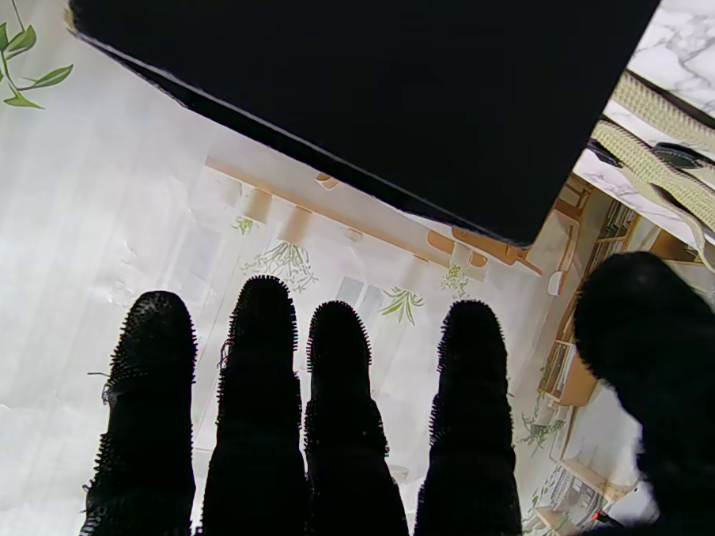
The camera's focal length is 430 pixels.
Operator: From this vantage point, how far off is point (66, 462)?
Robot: Around 19.9 inches.
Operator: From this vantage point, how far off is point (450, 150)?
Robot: Around 4.9 inches.
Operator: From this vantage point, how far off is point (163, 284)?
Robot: Around 20.0 inches.
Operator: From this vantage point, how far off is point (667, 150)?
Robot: Around 14.2 inches.
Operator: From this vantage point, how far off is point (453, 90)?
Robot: Around 4.7 inches.
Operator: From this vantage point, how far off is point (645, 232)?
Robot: Around 39.0 inches.
